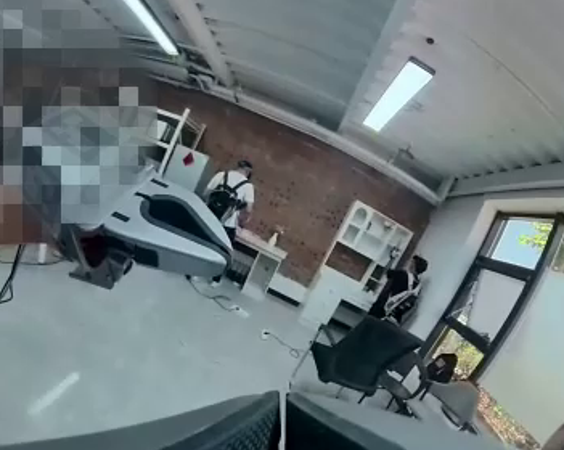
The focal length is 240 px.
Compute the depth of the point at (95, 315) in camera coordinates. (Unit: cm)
162.7 cm
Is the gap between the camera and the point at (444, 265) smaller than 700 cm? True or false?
True
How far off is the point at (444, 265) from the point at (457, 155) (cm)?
152.4 cm
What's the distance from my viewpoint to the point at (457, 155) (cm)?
289.6 cm
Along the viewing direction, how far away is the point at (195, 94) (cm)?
416.1 cm
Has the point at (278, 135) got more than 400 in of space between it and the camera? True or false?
False
